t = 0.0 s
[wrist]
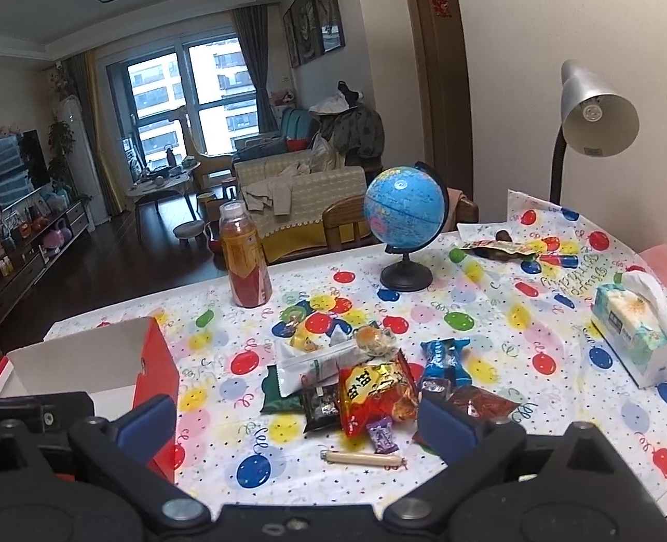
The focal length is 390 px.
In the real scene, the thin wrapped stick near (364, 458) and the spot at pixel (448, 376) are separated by 15cm, point to point.
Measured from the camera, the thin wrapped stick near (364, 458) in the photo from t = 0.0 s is 37cm away.
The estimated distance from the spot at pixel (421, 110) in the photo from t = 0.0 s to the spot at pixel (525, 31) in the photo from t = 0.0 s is 138cm.
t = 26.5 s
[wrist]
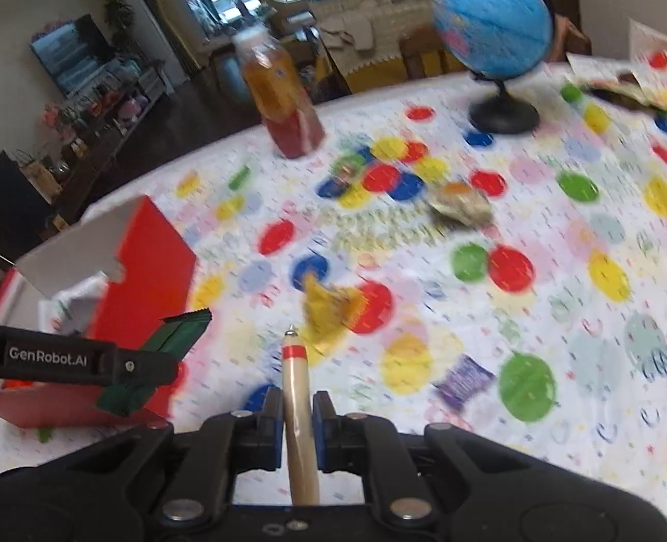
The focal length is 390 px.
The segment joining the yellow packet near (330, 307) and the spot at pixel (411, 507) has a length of 28cm.
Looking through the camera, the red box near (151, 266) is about 35cm away.
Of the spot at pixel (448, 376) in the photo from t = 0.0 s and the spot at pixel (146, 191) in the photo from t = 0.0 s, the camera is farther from the spot at pixel (146, 191) in the photo from t = 0.0 s.
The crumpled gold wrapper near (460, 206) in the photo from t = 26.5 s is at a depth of 33cm.
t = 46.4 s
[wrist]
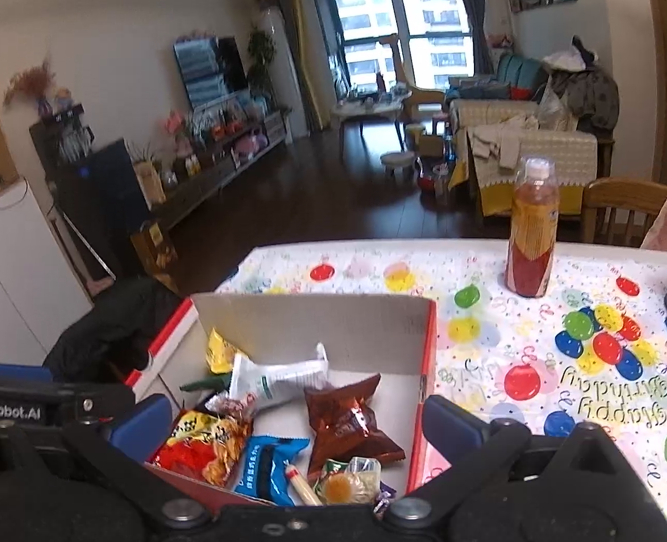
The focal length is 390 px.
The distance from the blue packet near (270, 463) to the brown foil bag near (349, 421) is 8cm.
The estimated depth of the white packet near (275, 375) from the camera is 37cm.
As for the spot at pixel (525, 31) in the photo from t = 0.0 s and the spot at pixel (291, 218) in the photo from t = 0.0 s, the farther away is the spot at pixel (291, 218) in the photo from t = 0.0 s.
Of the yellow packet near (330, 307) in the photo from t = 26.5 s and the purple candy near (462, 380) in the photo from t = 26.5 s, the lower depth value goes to the purple candy.
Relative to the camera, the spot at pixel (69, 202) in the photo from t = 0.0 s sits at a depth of 366cm.
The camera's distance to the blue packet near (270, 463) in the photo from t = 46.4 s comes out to 31cm.
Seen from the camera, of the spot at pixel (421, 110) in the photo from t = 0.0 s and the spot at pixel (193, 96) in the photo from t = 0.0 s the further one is the spot at pixel (193, 96) in the photo from t = 0.0 s.
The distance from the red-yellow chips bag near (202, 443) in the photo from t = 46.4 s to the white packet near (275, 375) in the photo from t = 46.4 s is 10cm.
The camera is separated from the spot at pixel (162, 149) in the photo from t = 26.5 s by 275cm.
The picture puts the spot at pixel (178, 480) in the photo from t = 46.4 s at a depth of 24cm.
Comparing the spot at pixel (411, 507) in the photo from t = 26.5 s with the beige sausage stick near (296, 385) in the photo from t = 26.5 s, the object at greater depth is the beige sausage stick near (296, 385) in the photo from t = 26.5 s.
